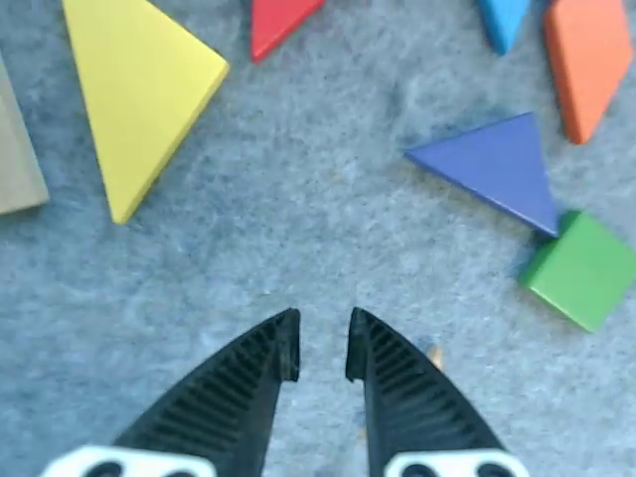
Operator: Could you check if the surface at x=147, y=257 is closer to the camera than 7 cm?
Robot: no
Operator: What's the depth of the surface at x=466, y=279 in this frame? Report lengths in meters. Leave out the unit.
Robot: 0.18
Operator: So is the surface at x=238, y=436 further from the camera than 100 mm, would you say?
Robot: no
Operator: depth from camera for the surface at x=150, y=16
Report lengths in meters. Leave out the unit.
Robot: 0.15
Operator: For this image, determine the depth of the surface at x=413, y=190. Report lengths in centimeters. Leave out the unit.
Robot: 17
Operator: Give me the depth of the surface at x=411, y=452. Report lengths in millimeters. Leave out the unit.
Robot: 78
